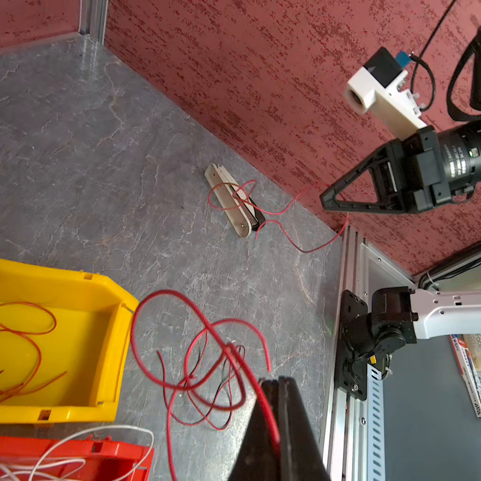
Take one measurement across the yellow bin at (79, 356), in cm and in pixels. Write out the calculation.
Real size: about 12.6 cm
Opposite edges: (17, 262), (17, 423)
Size in pixels = 423 - 262 = 161 px
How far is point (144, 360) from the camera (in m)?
0.336
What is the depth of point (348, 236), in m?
0.746
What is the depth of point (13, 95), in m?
0.405
